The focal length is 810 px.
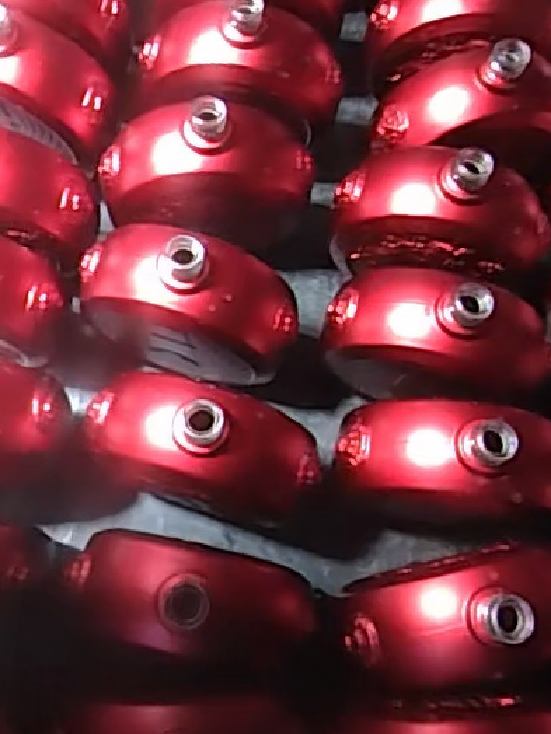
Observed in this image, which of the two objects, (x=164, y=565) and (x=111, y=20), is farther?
(x=111, y=20)

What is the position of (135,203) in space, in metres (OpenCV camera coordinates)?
(-0.090, -0.104, 0.508)

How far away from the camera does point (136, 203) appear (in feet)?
1.665

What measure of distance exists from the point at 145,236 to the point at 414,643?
0.913ft

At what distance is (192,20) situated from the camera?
1.748ft

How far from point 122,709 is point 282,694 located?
82mm

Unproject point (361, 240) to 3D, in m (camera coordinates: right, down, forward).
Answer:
(0.056, -0.083, 0.525)

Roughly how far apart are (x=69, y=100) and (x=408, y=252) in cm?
24.3

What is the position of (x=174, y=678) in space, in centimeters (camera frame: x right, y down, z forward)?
(-5.1, 15.5, 40.8)

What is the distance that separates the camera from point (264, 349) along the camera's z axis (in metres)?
0.490

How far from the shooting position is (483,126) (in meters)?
0.515

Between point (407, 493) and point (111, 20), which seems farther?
point (111, 20)

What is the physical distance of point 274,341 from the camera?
49.1 cm

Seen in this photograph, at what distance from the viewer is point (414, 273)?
19.03 inches

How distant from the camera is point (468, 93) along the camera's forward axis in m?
0.522

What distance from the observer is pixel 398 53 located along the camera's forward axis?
0.561 metres

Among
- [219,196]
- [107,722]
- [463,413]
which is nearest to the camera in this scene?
[107,722]

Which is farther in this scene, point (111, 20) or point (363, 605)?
point (111, 20)

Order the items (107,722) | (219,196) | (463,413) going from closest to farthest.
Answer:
1. (107,722)
2. (463,413)
3. (219,196)

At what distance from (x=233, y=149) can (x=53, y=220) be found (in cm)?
12.2

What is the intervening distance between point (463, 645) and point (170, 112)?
0.352 meters

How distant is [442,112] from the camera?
539 millimetres

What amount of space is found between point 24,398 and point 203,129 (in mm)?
191
